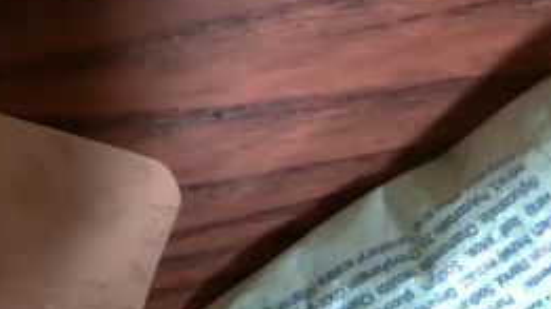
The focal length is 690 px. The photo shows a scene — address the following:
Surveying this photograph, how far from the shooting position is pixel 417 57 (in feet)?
0.329

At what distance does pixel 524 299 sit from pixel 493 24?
41 mm

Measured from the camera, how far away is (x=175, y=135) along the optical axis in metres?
0.091

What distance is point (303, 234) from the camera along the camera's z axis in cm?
10.3

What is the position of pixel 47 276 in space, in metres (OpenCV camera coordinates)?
(-0.030, 0.016, 0.088)

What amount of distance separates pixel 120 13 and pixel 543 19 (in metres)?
0.064

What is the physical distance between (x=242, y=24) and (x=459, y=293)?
1.80 inches

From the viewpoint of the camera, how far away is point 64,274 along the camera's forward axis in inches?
3.51

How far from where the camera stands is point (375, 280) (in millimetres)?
91

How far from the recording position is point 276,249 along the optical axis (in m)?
0.102

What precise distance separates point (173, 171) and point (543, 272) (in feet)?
0.169

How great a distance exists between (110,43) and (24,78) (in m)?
0.011

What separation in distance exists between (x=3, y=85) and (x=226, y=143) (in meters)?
0.029

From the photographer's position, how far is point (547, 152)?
0.092 metres

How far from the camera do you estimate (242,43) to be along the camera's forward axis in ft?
0.298

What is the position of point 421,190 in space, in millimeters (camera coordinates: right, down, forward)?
(21, 5, 99)

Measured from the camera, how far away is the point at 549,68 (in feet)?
0.358

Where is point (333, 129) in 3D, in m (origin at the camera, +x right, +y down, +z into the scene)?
(0.008, -0.004, 0.099)
